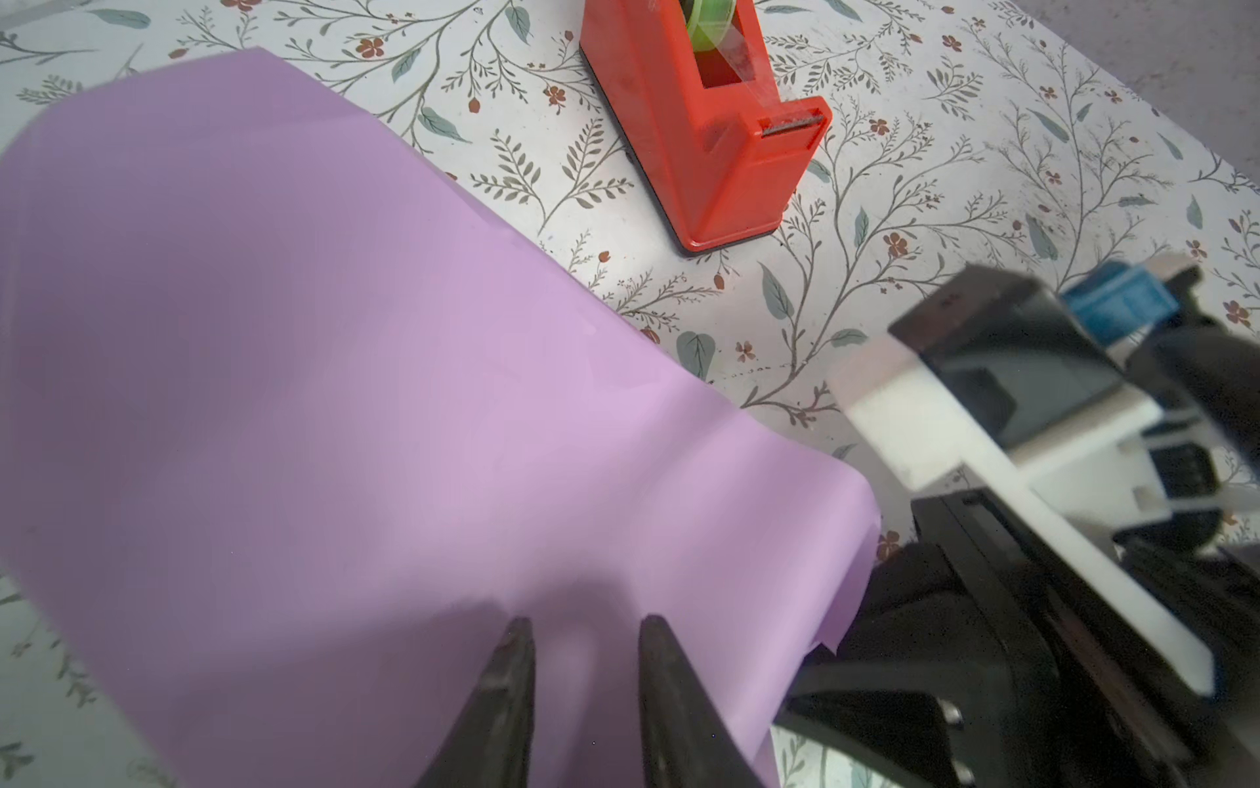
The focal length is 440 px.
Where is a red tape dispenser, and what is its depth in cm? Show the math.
Location: (724, 143)
Edge pixels: (628, 142), (770, 68)
Apparent size = sqrt((770 - 628)**2 + (142 - 68)**2) = 160 px
Physical size ~ 7.4 cm
Depth = focal length * physical size / apparent size = 440 * 7.4 / 160 = 20.4 cm
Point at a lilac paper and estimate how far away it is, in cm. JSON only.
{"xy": [343, 438], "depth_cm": 10.4}
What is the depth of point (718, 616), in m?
0.096
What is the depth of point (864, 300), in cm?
23.4
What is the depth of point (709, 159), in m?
0.198
